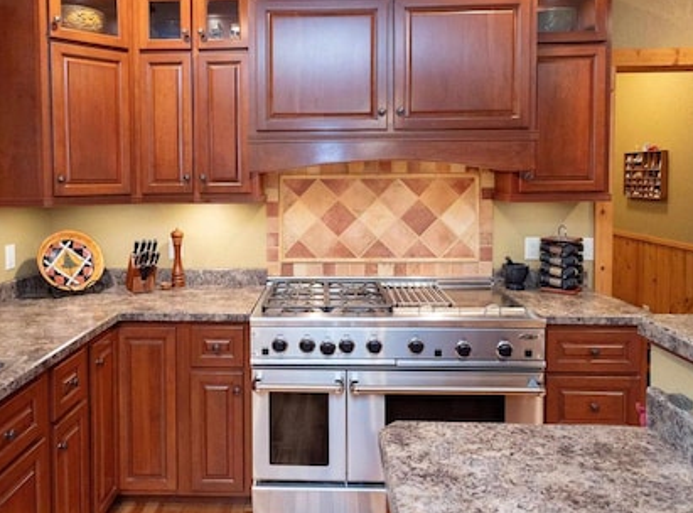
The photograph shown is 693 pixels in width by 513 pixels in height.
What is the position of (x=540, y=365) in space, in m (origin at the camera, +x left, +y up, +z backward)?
(-0.81, -0.44, -2.32)

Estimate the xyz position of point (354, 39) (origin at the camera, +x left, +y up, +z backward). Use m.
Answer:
(-0.04, 0.97, -2.31)

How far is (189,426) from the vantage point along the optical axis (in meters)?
2.47

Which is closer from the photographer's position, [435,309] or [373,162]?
[435,309]

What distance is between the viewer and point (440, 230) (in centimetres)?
290

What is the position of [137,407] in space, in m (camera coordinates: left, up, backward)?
(0.93, -0.66, -2.45)

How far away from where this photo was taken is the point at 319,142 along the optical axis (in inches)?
93.5

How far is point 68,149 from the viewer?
93.9 inches

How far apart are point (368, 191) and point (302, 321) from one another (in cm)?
91

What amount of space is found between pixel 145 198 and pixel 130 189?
8cm

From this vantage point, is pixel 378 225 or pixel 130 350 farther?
pixel 378 225

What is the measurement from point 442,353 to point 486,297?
18.8 inches

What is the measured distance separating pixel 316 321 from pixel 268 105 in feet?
3.19

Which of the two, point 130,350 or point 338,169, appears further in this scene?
point 338,169

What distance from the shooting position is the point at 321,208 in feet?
9.48

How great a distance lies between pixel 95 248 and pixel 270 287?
927 millimetres

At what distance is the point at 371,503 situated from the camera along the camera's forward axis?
2404 mm

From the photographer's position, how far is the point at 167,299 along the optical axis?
2.63 m

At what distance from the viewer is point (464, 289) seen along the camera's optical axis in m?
2.84

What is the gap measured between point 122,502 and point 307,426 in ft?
3.27

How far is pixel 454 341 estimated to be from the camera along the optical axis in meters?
2.28
